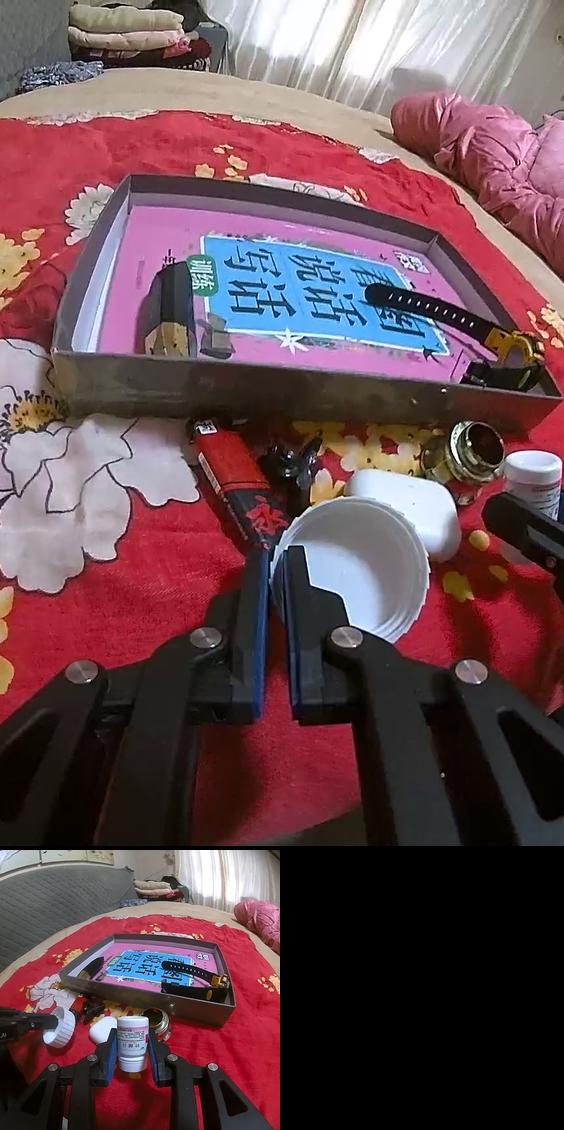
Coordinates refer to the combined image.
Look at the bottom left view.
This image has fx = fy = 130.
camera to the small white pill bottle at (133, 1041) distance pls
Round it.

10 cm

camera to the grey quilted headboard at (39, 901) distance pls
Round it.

49 cm

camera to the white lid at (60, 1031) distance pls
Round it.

12 cm

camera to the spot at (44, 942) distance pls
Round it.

58 cm

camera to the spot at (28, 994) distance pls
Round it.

22 cm

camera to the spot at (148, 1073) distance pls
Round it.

12 cm

